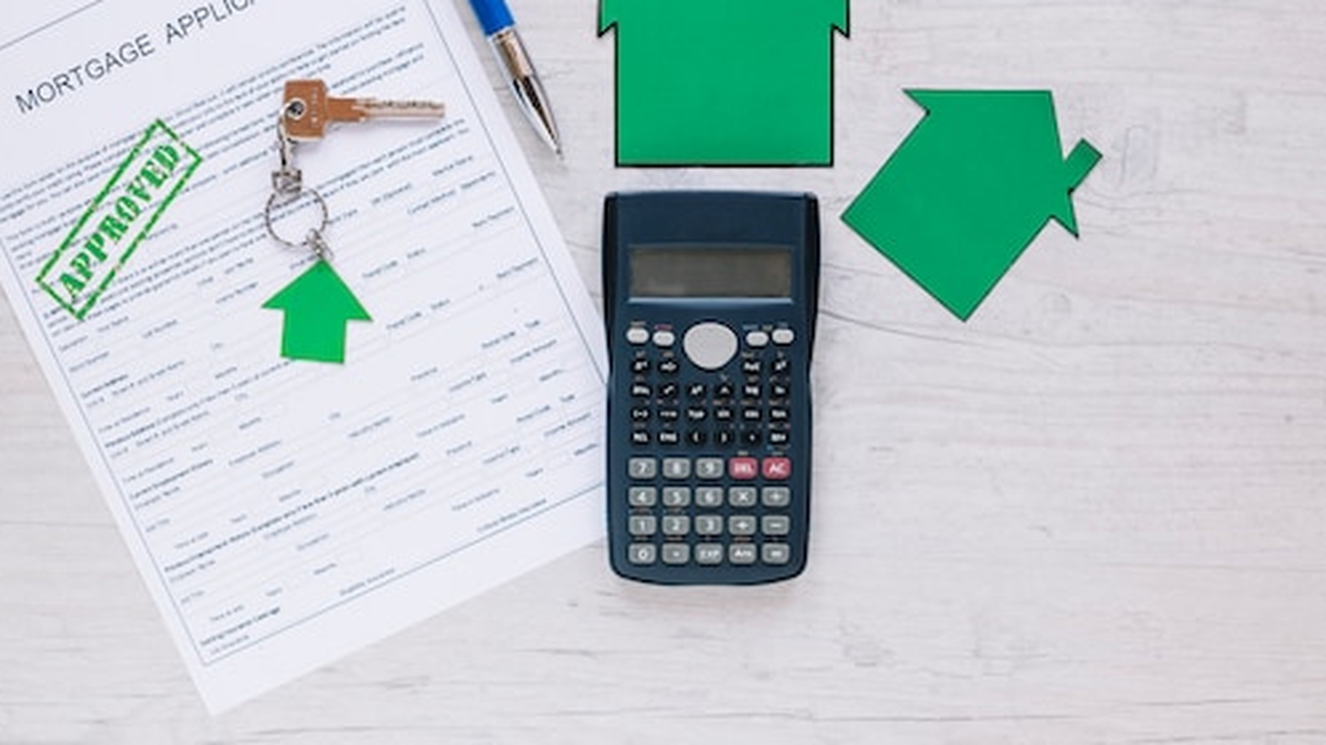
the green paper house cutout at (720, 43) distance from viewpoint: 97 cm
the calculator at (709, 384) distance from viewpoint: 96 cm
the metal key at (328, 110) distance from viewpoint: 97 cm
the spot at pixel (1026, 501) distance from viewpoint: 98 cm
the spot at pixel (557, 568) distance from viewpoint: 98 cm
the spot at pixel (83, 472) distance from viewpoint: 98 cm
